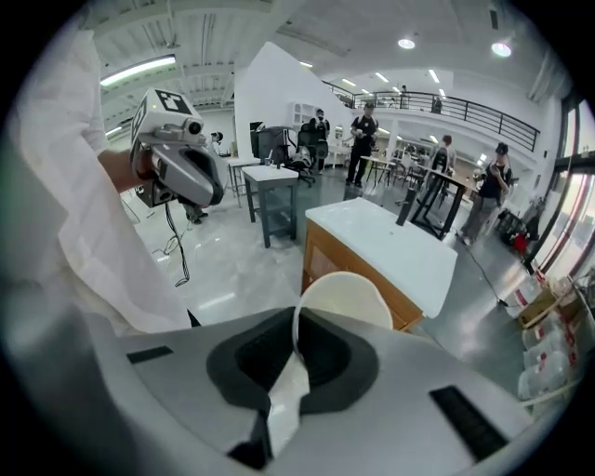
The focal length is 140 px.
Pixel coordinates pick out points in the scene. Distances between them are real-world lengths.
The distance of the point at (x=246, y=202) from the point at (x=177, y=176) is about 2.65 meters.
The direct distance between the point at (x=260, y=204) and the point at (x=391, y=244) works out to 1.09 meters.
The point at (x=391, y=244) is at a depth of 0.46 meters.
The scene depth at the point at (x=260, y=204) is 1.24 meters.
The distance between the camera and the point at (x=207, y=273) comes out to 1.21 meters.
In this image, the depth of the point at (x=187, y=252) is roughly 1.41 meters.
